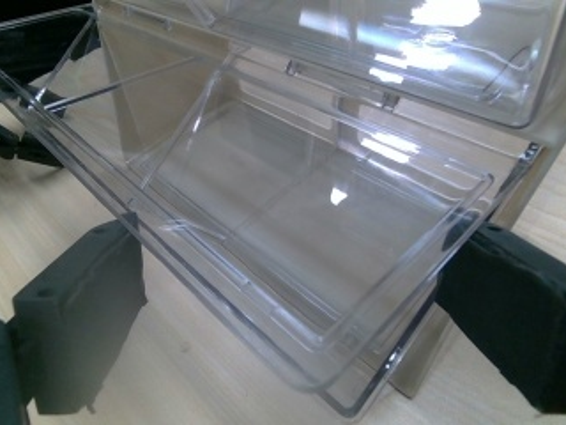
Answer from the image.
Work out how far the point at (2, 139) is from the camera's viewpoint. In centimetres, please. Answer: About 28.6 centimetres from the camera.
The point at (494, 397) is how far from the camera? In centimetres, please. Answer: Approximately 18.2 centimetres.
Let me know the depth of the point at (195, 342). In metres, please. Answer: 0.211 metres.
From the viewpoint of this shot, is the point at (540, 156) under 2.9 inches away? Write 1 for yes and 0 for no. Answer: 0
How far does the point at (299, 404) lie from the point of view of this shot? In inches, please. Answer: The camera is 7.3 inches from the point at (299, 404).
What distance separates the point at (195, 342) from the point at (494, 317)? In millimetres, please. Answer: Best guess: 166 millimetres.
